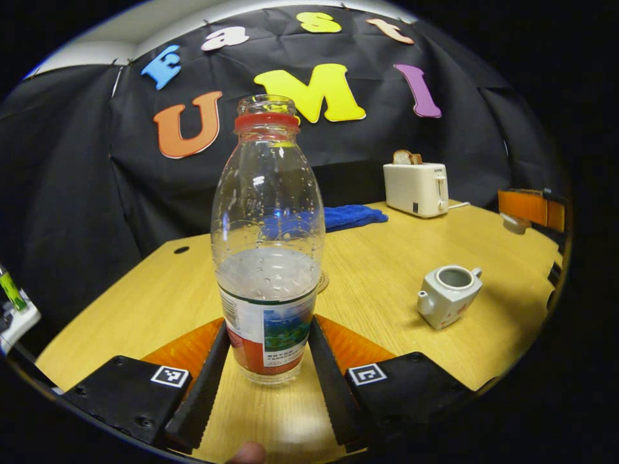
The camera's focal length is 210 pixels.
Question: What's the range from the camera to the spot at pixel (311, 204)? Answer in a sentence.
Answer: It's 9.7 cm away.

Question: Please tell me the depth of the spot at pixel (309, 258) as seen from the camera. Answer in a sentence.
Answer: The spot at pixel (309, 258) sits about 10.0 cm away.

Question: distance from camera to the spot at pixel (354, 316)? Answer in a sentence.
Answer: It's about 24.5 cm away.

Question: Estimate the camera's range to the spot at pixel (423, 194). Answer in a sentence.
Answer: That's 48.0 cm.

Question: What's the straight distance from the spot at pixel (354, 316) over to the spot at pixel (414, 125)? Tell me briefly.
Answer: Somewhere around 76.7 cm.

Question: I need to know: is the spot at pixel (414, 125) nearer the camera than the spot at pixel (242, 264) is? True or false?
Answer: False

